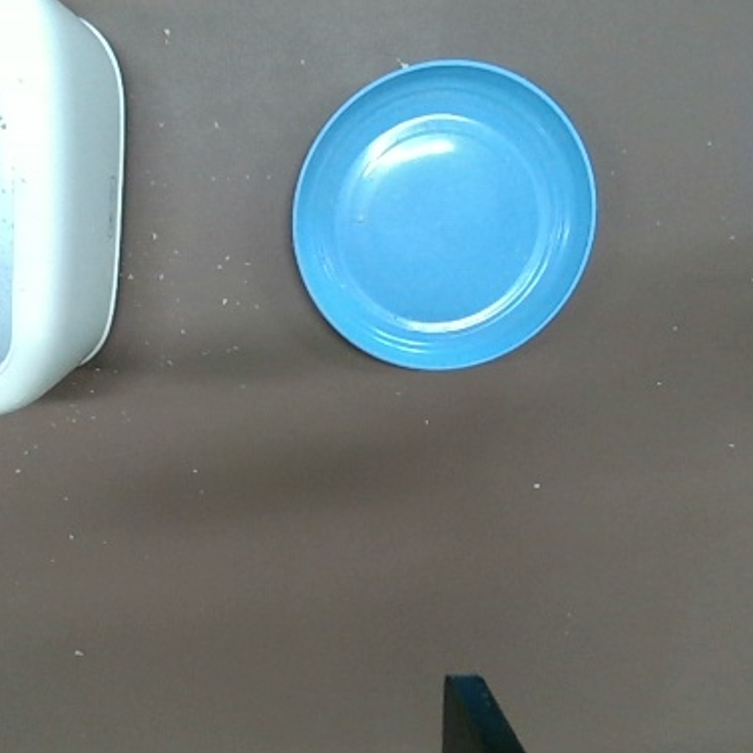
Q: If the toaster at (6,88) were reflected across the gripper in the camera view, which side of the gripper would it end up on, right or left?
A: right
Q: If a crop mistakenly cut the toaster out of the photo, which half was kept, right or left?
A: right
